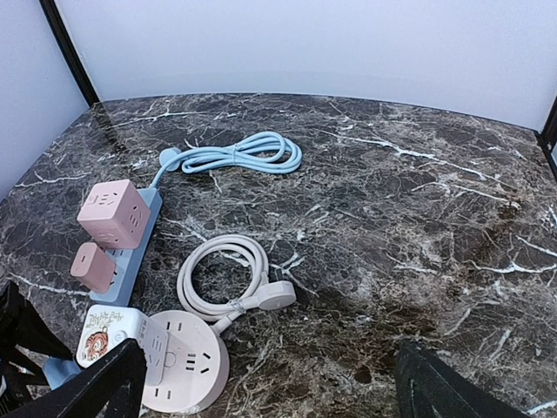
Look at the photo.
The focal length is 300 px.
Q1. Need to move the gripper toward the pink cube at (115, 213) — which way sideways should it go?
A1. left

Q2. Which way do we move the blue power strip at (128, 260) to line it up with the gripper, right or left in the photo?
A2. right

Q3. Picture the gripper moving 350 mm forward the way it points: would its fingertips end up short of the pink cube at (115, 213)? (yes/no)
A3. no

